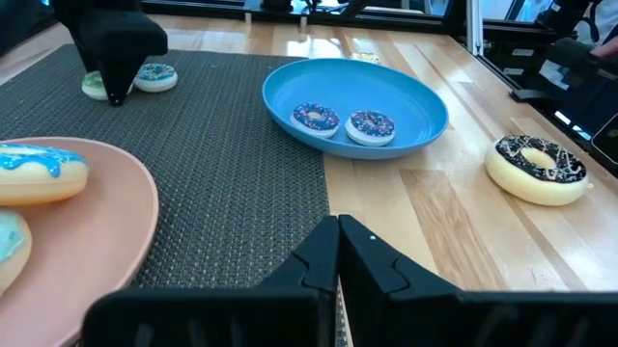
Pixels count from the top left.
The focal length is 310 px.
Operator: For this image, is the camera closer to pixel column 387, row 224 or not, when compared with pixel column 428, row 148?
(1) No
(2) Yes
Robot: 2
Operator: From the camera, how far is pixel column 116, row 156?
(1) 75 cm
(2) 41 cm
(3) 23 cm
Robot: 3
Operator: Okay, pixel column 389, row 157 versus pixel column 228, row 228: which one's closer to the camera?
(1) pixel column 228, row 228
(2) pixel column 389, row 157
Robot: 1
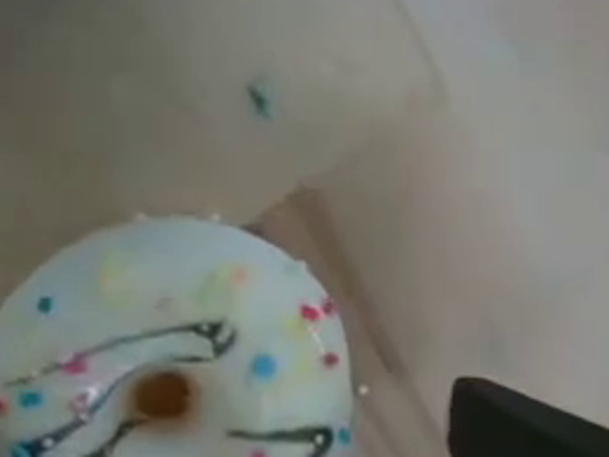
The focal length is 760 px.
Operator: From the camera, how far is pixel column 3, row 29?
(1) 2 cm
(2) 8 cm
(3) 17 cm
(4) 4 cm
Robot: 2
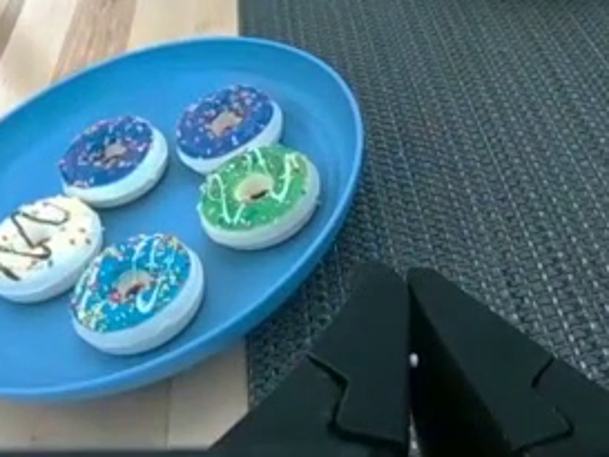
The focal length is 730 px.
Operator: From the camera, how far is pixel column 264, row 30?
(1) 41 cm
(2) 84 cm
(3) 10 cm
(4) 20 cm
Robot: 1
